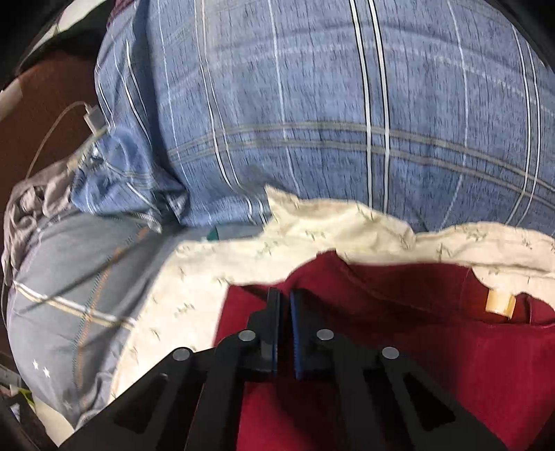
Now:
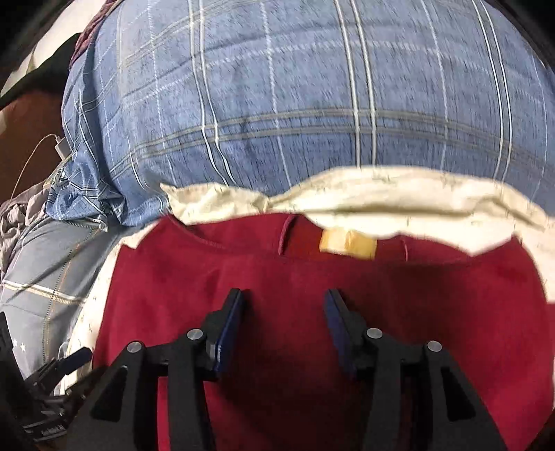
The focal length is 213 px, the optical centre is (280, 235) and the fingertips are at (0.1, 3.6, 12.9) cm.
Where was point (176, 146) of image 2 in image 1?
[312, 142]
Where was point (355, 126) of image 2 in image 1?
[523, 187]
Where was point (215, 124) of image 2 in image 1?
[386, 130]
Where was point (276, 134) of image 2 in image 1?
[461, 172]
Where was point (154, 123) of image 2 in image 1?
[268, 98]
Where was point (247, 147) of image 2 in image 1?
[426, 176]
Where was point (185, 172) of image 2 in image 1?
[315, 179]
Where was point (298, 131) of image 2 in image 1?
[480, 176]
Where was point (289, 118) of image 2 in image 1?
[476, 158]
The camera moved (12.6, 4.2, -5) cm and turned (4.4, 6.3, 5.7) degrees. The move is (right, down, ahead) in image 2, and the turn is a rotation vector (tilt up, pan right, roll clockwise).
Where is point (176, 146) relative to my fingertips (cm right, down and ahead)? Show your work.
Same point in image 1: (312, 142)
Lens distortion: too large to triangulate
Depth ≈ 21.9 cm
Right of the camera ≈ -12.6 cm
Down from the camera ≈ -10.7 cm
Offset = (right, down, depth) − fingertips = (-12.6, -10.7, 21.9) − (0.1, 3.6, 12.9) = (-12.7, -14.3, 9.0) cm
Between the fingers? no
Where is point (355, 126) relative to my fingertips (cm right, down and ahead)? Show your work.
Same point in image 1: (523, 187)
Lens distortion: too large to triangulate
Depth ≈ 16.1 cm
Right of the camera ≈ 6.6 cm
Down from the camera ≈ -9.6 cm
Offset = (right, down, depth) − fingertips = (6.6, -9.6, 16.1) − (0.1, 3.6, 12.9) = (6.5, -13.2, 3.2) cm
Between the fingers? no
